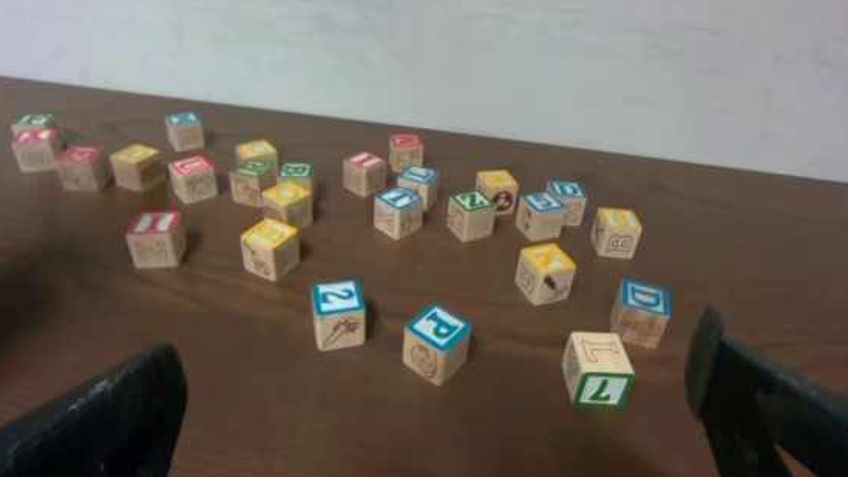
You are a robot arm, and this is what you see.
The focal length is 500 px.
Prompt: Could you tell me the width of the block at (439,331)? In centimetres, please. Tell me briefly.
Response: About 4.2 cm across.

